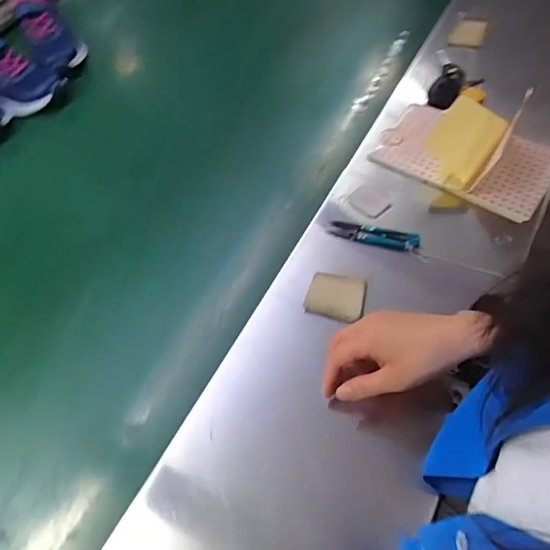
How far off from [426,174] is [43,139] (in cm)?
62.6

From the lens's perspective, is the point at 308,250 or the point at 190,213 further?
the point at 190,213

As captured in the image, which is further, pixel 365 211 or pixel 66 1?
pixel 66 1

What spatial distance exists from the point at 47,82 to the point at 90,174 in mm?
162

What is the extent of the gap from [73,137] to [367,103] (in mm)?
510

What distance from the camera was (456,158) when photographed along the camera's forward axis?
60.4 centimetres

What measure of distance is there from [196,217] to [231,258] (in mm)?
118

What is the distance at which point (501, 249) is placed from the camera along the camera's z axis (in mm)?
550

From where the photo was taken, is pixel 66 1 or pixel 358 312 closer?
pixel 358 312

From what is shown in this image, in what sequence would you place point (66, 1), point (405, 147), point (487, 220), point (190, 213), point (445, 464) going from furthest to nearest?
1. point (66, 1)
2. point (190, 213)
3. point (405, 147)
4. point (487, 220)
5. point (445, 464)

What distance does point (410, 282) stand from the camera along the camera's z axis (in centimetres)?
55.3

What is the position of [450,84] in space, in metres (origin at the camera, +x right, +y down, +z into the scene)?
(0.247, -0.268, 0.685)

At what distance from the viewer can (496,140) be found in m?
0.611

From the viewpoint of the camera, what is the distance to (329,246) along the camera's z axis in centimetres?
57.8

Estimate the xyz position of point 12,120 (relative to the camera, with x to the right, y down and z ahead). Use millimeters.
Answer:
(-434, -256, 816)

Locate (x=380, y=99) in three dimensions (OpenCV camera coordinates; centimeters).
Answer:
(16.0, -26.7, 74.2)

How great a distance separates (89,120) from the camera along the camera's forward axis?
2.888ft

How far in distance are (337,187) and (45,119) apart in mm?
529

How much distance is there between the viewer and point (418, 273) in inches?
21.63

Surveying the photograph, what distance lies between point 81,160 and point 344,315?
1.982 ft

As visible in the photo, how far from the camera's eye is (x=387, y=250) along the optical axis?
562 millimetres

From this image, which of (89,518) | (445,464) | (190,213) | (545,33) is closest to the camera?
(445,464)

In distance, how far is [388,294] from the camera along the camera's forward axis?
0.562 metres
